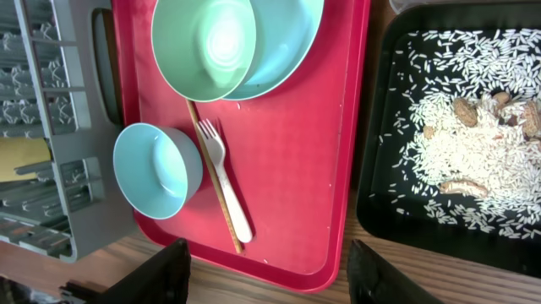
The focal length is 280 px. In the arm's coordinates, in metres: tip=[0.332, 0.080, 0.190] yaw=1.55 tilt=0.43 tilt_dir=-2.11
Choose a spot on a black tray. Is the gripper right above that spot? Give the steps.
Black tray: pixel (511, 254)
Where the gripper would land: (341, 148)
Error right in the image ≈ 0.144 m
Error up in the image ≈ -0.076 m
Image right, in the arm's axes = (cos(yaw), sin(yaw)) = (cos(1.55), sin(1.55)) = (0.021, 1.000)
Image up, in the arm's axes = (-sin(yaw), cos(yaw)) = (-1.000, 0.021)
Move = error right · image right + error up · image up = 0.144 · (0.021, 1.000) + (-0.076) · (-1.000, 0.021) = (0.079, 0.142) m
New position = tip + move = (0.332, 0.080) + (0.079, 0.142) = (0.411, 0.222) m
Distance to move = √(0.079² + 0.142²) = 0.162 m
Lined up (within 0.02 m)? 0.162 ≥ 0.02, so no
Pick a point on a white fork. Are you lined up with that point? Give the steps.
White fork: pixel (211, 136)
Where the gripper would land: (341, 148)
Error right in the image ≈ -0.152 m
Error up in the image ≈ 0.001 m
Image right, in the arm's axes = (cos(yaw), sin(yaw)) = (cos(1.55), sin(1.55)) = (0.021, 1.000)
Image up, in the arm's axes = (-sin(yaw), cos(yaw)) = (-1.000, 0.021)
Move = error right · image right + error up · image up = -0.152 · (0.021, 1.000) + 0.001 · (-1.000, 0.021) = (-0.004, -0.152) m
New position = tip + move = (0.332, 0.080) + (-0.004, -0.152) = (0.328, -0.072) m
Distance to move = √((-0.004)² + (-0.152)²) = 0.152 m
Lined up (within 0.02 m)? 0.152 ≥ 0.02, so no
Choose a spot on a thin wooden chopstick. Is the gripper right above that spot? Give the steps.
Thin wooden chopstick: pixel (216, 187)
Where the gripper would land: (341, 148)
Error right in the image ≈ -0.148 m
Error up in the image ≈ -0.063 m
Image right, in the arm's axes = (cos(yaw), sin(yaw)) = (cos(1.55), sin(1.55)) = (0.021, 1.000)
Image up, in the arm's axes = (-sin(yaw), cos(yaw)) = (-1.000, 0.021)
Move = error right · image right + error up · image up = -0.148 · (0.021, 1.000) + (-0.063) · (-1.000, 0.021) = (0.060, -0.149) m
New position = tip + move = (0.332, 0.080) + (0.060, -0.149) = (0.392, -0.069) m
Distance to move = √(0.060² + (-0.149)²) = 0.161 m
Lined up (within 0.02 m)? 0.161 ≥ 0.02, so no
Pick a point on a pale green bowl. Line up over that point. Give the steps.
Pale green bowl: pixel (204, 29)
Where the gripper would land: (341, 148)
Error right in the image ≈ -0.158 m
Error up in the image ≈ 0.121 m
Image right, in the arm's axes = (cos(yaw), sin(yaw)) = (cos(1.55), sin(1.55)) = (0.021, 1.000)
Image up, in the arm's axes = (-sin(yaw), cos(yaw)) = (-1.000, 0.021)
Move = error right · image right + error up · image up = -0.158 · (0.021, 1.000) + 0.121 · (-1.000, 0.021) = (-0.124, -0.155) m
New position = tip + move = (0.332, 0.080) + (-0.124, -0.155) = (0.208, -0.075) m
Distance to move = √((-0.124)² + (-0.155)²) = 0.198 m
Lined up already (within 0.02 m)? 0.198 ≥ 0.02, so no
